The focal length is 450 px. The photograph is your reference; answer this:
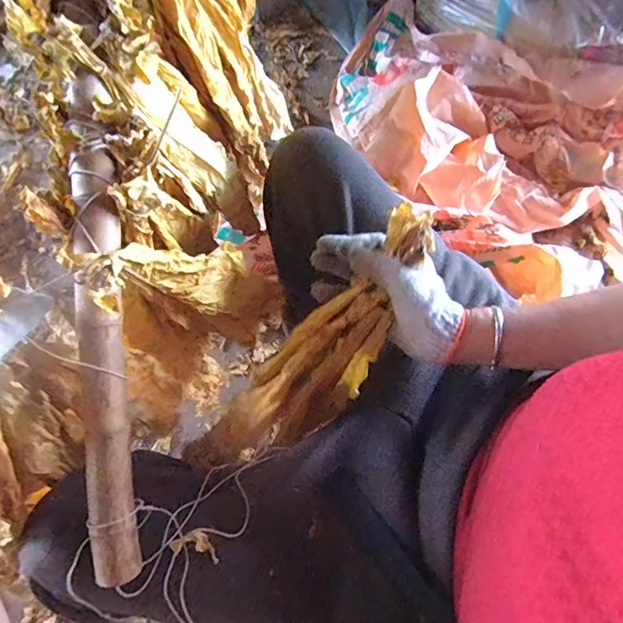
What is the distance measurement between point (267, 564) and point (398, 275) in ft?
0.93

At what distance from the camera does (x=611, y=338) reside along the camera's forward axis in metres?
0.38

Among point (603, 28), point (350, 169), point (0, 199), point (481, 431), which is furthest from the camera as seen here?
point (0, 199)

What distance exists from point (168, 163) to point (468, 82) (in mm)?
860

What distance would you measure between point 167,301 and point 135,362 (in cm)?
7.0

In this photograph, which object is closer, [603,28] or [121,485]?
[121,485]

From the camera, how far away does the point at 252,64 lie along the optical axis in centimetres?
55.8

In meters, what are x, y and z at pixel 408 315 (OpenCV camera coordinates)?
(0.087, 0.004, 0.404)

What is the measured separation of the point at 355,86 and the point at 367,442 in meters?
0.94

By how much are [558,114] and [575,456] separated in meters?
0.95

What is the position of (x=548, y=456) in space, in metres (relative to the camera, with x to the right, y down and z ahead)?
(0.142, 0.087, 0.270)

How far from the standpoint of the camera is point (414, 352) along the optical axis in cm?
42.0

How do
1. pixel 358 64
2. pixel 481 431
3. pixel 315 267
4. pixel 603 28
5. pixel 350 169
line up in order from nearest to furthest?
pixel 481 431, pixel 315 267, pixel 350 169, pixel 603 28, pixel 358 64

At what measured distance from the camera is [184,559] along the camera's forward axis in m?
0.39

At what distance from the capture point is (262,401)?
46.3 centimetres

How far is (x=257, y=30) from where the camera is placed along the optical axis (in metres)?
1.24

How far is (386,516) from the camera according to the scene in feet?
1.36

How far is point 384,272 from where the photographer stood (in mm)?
401

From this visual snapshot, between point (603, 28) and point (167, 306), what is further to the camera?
point (603, 28)

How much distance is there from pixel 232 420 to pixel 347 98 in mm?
895

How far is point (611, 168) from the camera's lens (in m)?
0.95

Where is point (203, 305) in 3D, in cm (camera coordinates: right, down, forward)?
(-11.8, -0.7, 49.1)

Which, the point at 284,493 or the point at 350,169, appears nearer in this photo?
the point at 284,493
